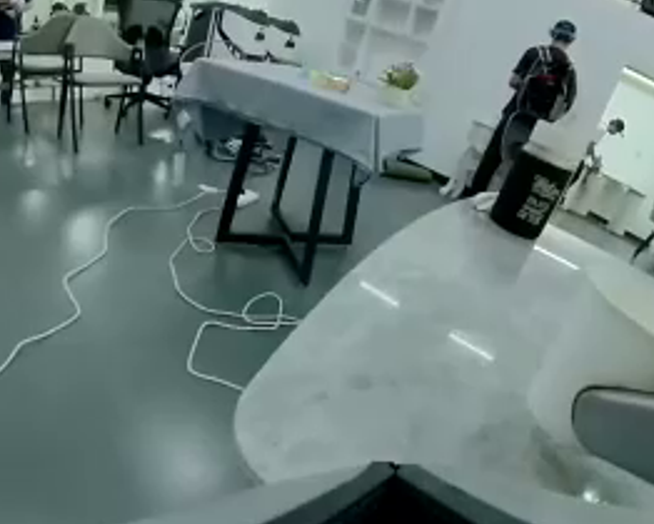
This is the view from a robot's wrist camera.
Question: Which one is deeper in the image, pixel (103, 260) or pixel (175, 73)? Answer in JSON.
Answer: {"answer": "pixel (175, 73)"}

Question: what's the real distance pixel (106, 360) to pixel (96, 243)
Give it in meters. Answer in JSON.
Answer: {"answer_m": 0.64}

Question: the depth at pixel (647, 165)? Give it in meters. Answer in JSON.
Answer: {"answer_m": 3.67}

